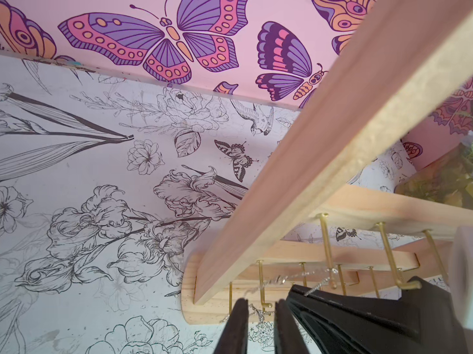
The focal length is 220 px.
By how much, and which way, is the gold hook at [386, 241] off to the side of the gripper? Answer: Right by 7.8 centimeters.
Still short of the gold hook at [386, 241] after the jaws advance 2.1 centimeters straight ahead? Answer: Yes.
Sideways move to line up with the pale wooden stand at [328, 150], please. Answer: Right by 2.5 centimeters.
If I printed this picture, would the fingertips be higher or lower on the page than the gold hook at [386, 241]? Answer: Lower.
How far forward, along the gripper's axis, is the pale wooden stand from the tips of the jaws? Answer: 1.8 centimeters.
